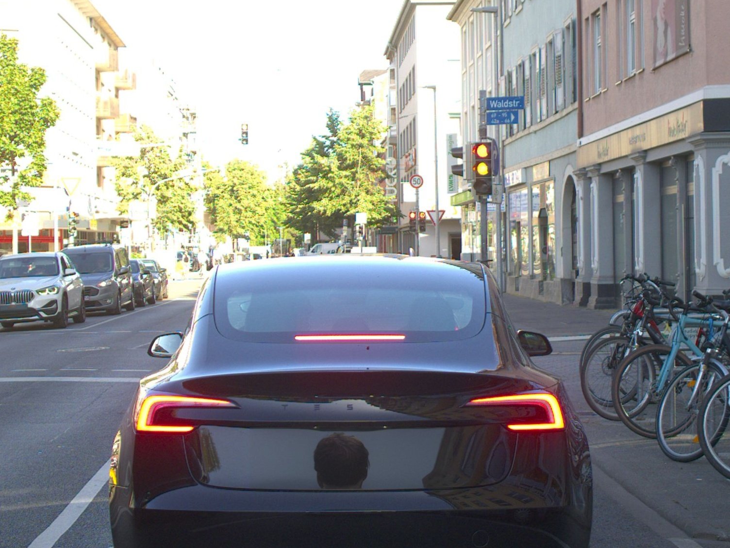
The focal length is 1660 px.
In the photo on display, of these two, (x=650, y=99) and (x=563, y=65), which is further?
(x=563, y=65)

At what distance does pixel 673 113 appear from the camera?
100 feet

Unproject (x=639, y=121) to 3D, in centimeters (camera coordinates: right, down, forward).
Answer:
(558, -309, 3391)

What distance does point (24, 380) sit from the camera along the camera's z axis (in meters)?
18.9

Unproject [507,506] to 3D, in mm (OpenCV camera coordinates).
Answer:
(489, 793, 5711)

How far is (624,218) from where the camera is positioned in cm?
3732

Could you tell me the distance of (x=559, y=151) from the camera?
45917 millimetres

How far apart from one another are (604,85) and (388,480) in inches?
1342

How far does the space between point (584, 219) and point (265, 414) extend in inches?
1489

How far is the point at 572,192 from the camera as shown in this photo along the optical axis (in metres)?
43.6

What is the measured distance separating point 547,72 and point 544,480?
43.1 meters

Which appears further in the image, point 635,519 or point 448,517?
point 635,519

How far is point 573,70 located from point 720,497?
33.3 metres

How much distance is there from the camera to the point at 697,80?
29.1 meters

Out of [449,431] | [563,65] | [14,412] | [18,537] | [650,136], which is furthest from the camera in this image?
[563,65]

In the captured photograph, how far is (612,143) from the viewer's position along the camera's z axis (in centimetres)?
3706

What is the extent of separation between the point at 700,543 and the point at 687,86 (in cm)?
2227

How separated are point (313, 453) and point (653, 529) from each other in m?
3.76

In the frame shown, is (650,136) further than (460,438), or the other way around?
(650,136)

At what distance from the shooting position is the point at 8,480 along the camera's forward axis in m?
10.9

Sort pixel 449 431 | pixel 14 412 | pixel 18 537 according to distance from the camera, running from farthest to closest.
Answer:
pixel 14 412, pixel 18 537, pixel 449 431

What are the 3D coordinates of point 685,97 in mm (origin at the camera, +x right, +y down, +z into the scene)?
(5761, -3150, 29936)

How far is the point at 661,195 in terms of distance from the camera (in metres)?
32.4
